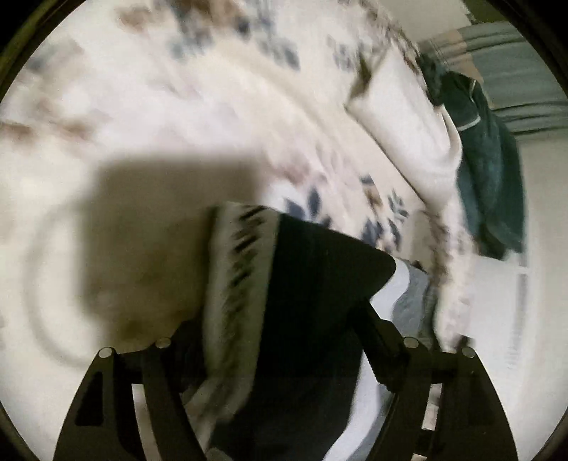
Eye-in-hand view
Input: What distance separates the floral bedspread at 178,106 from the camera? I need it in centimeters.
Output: 10.6 centimeters
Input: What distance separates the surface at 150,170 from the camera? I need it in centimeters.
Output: 9.9 centimeters
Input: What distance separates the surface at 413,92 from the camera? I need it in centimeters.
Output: 24.8 centimeters
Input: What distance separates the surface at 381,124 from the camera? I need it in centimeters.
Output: 20.6 centimeters
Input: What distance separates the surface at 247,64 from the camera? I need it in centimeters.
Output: 13.4 centimeters
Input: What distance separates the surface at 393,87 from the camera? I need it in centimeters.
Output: 21.5 centimeters
